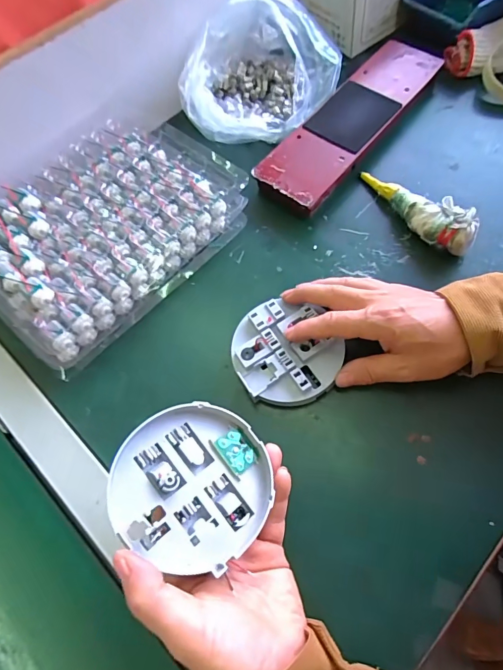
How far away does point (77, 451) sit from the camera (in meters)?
0.366

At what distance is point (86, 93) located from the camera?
45.6cm

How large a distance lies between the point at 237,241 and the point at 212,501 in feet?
0.901

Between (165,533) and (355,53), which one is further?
(355,53)

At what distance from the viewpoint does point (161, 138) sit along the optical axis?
1.501ft

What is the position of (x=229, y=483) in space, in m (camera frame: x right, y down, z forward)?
(-0.014, 0.106, 0.280)

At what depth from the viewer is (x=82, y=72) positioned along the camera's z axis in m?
0.442

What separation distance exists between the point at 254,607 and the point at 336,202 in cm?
40.2

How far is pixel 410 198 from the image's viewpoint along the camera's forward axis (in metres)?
0.402

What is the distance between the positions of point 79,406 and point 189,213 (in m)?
0.219

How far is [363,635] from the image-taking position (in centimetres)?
27.9

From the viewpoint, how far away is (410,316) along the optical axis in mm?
311

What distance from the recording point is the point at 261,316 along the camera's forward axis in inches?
14.67

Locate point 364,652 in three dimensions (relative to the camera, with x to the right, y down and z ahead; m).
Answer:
(0.084, 0.234, 0.276)

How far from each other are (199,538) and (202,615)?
0.044 meters

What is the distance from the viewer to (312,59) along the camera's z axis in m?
0.507

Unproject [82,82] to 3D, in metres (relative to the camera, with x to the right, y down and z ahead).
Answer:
(-0.175, -0.267, 0.448)

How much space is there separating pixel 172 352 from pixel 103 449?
10.8 centimetres

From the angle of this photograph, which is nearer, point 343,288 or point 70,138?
point 343,288

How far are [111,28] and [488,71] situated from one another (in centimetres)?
44.9

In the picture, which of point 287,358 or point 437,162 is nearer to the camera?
point 287,358

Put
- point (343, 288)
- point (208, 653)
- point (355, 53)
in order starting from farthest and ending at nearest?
1. point (355, 53)
2. point (343, 288)
3. point (208, 653)

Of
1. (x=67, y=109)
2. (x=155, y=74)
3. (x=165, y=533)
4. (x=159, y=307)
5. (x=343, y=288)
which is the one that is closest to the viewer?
(x=165, y=533)
